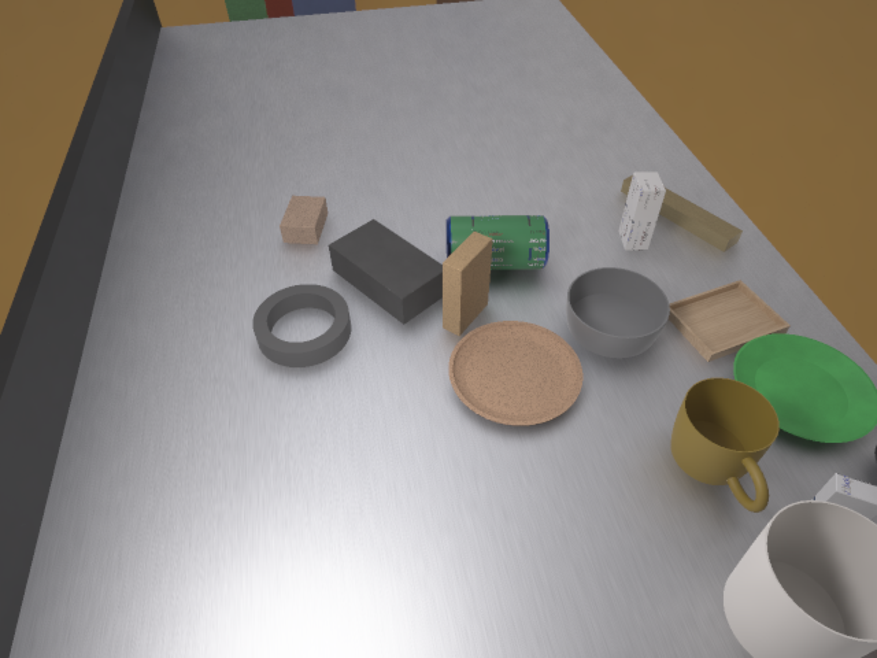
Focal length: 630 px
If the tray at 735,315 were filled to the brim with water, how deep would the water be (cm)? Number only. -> 0.9
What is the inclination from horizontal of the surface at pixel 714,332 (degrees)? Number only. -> 0
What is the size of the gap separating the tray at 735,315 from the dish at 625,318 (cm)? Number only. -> 1.3
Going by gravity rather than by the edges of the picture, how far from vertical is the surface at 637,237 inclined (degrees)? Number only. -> 0
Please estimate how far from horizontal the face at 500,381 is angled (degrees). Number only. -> 0
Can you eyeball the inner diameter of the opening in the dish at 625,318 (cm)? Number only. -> 10.7
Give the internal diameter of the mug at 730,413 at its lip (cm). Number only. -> 7.9
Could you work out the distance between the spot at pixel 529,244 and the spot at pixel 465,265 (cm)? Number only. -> 13.1
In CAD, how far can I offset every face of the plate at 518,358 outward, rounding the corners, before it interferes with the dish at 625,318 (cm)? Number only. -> 1.5
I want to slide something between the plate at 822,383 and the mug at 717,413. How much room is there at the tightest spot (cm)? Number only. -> 2.9
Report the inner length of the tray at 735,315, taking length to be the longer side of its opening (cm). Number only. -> 10.3
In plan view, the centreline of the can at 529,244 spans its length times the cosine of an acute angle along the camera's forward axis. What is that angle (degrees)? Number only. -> 90
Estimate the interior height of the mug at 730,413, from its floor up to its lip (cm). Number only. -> 6.3
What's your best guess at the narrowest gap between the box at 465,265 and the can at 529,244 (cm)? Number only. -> 2.8
